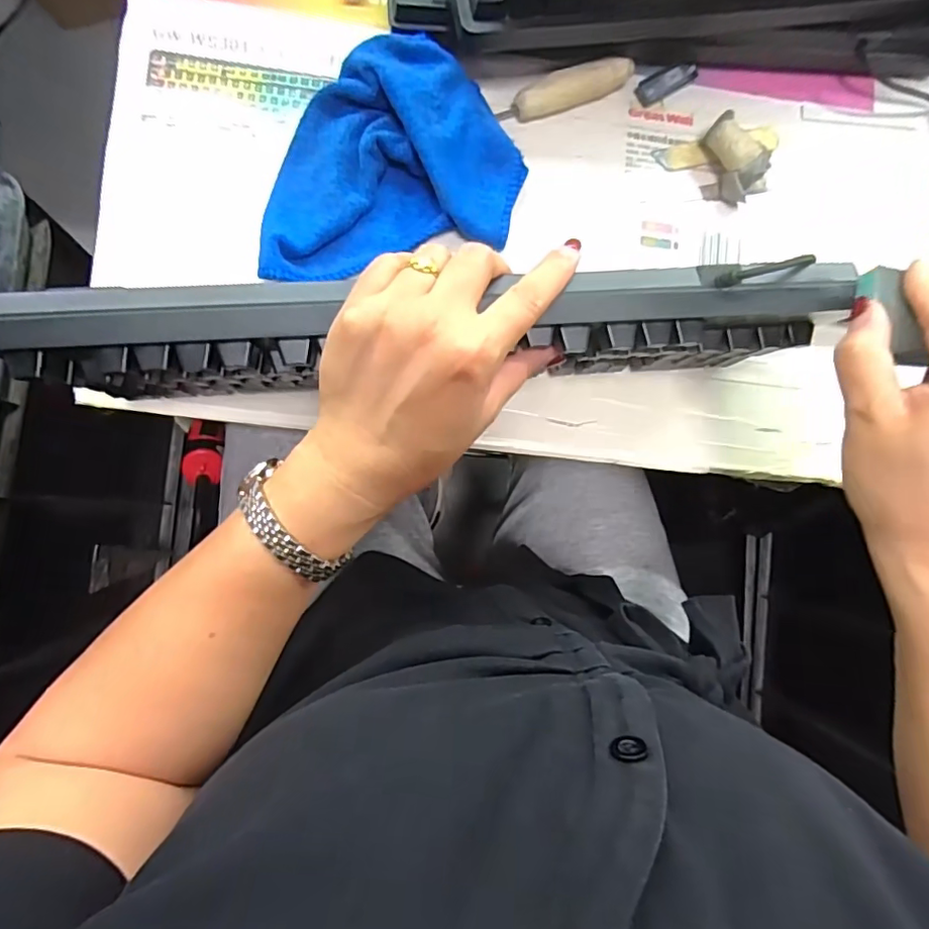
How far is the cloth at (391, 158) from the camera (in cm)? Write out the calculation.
Endpoints: (278, 171), (527, 171)
Actual span ≈ 17.5 cm
Span in the image = 527 − 278 = 249 px
Focal length ≈ 570 px
Distance from the camera = focal length × actual span ÷ span in the image = 570 × 17.5 ÷ 249 = 40.1 cm
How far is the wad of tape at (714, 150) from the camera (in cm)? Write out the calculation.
Endpoints: (657, 150), (738, 205)
Actual span ≈ 7.4 cm
Span in the image = √((738 − 657)² + (205 − 150)²) = 98 px
Distance from the camera = focal length × actual span ÷ span in the image = 570 × 7.4 ÷ 98 = 43.0 cm
